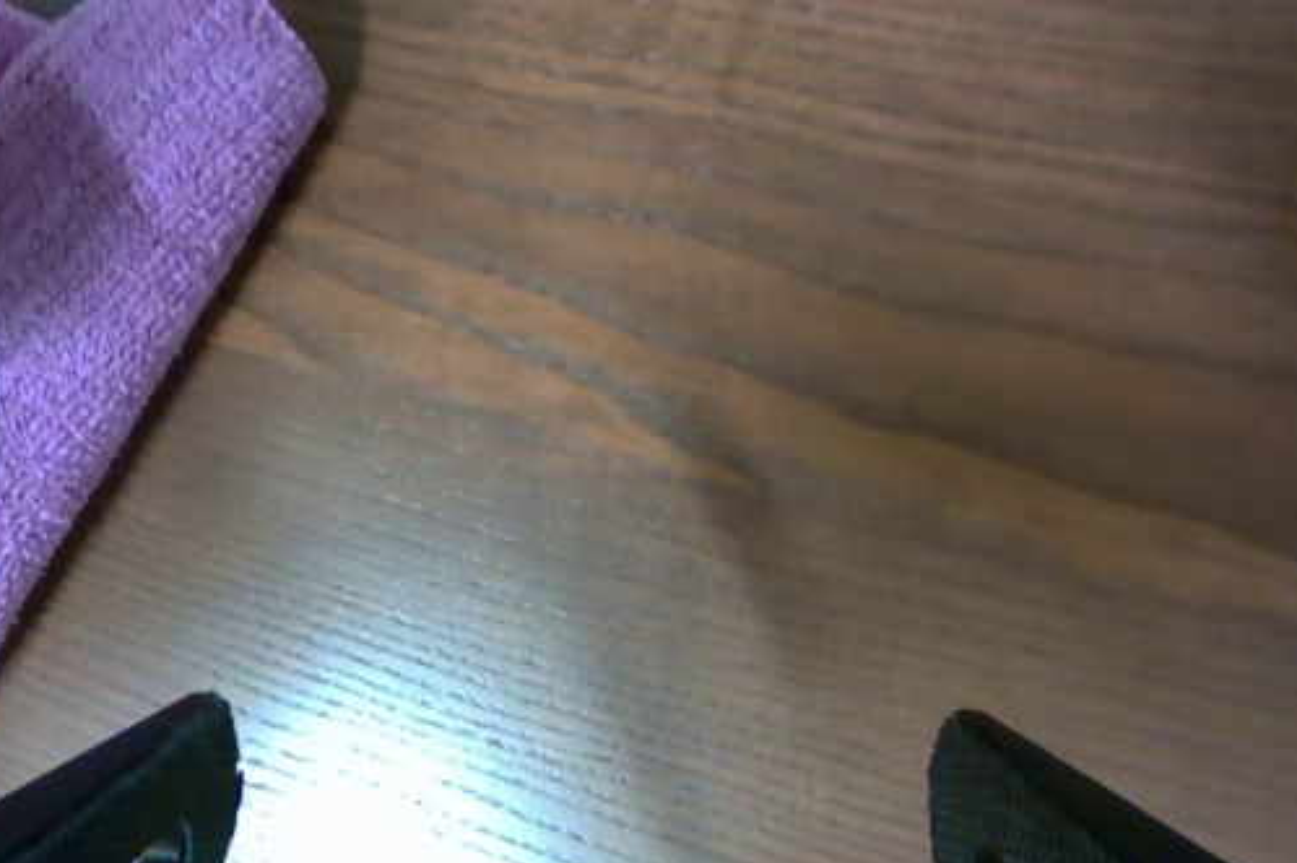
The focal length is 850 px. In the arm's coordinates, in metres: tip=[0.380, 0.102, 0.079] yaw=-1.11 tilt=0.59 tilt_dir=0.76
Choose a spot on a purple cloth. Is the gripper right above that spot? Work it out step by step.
Purple cloth: at (19, 167)
Spot straight below the gripper: (659, 680)
Offset right in the image ≈ -0.145 m
Offset up in the image ≈ 0.115 m
Image right, in the arm's axes = (cos(yaw), sin(yaw)) = (cos(-1.11), sin(-1.11)) = (0.445, -0.896)
Image up, in the arm's axes = (-sin(yaw), cos(yaw)) = (0.896, 0.445)
Move = offset right · image right + offset up · image up = -0.145 · (0.445, -0.896) + 0.115 · (0.896, 0.445) = (0.039, 0.181) m
New position = tip + move = (0.380, 0.102) + (0.039, 0.181) = (0.419, 0.283) m
Length of the move = √(0.039² + 0.181²) = 0.185 m
Lined up (within 0.02 m)? 0.185 ≥ 0.02, so no
